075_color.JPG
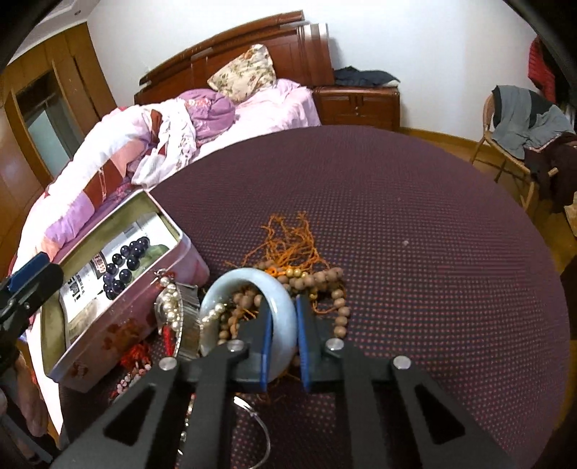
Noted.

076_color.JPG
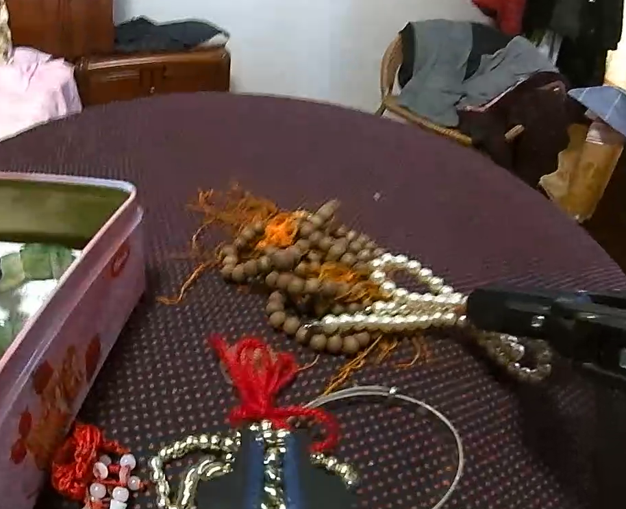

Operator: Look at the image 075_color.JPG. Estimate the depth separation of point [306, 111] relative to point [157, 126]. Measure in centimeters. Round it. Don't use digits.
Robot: thirty-four centimetres
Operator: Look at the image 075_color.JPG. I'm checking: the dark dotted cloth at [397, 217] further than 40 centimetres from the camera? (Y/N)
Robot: N
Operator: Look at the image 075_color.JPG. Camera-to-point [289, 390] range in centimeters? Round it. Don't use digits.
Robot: eleven centimetres
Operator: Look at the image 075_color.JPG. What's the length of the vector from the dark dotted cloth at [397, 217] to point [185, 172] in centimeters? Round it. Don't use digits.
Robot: thirty-two centimetres
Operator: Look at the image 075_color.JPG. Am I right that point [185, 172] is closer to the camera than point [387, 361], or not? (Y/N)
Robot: N
